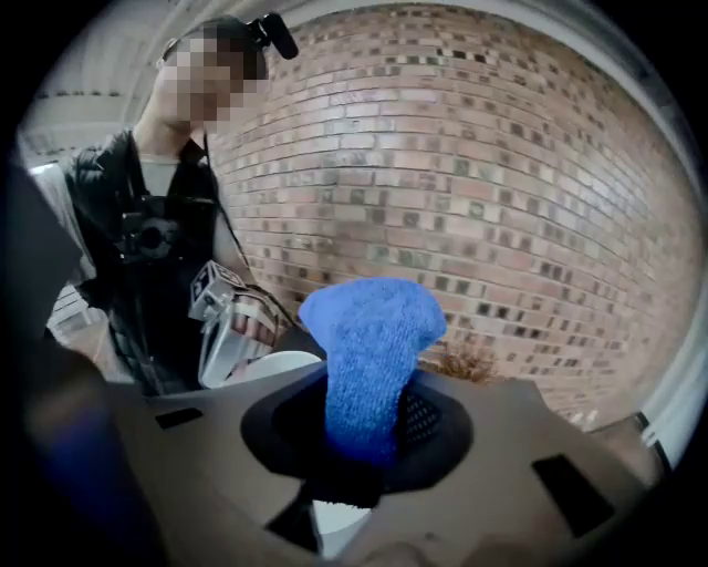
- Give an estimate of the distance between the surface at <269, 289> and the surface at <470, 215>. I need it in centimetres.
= 90.4
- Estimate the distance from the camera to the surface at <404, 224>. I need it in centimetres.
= 49.9
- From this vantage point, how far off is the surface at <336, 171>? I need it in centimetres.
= 51.0
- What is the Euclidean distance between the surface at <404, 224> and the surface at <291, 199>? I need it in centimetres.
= 44.4
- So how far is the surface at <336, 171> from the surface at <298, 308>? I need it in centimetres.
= 60.6
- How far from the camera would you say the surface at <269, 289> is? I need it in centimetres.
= 79.5
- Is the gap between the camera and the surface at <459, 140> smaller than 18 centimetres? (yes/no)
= no
